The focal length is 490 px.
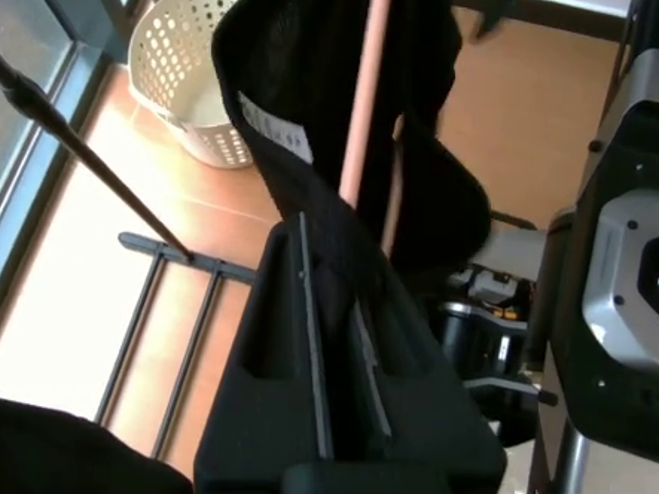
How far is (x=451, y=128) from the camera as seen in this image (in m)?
1.39

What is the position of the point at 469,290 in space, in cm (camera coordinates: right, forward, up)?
(30.2, 109.0, -9.6)

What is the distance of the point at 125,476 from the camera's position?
0.53m

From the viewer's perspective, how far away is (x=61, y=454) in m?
0.49

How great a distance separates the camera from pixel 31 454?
0.46m

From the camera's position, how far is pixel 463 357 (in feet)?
3.32

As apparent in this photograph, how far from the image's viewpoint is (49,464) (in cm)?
46.4

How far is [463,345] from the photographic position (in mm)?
1025

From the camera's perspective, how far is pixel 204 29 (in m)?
1.24

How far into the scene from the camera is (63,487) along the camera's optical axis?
452 millimetres
